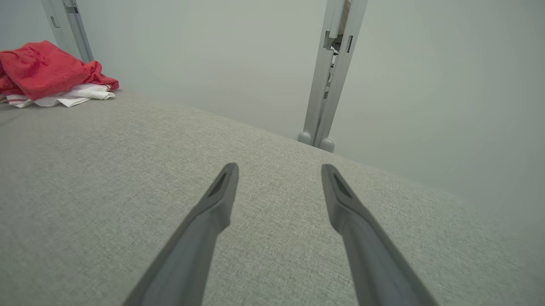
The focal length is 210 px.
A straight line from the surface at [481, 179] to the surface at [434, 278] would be 49 centimeters long.
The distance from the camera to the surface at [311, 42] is 50 centimeters.
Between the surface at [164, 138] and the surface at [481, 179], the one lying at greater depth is the surface at [481, 179].
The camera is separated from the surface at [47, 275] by 13 centimeters.
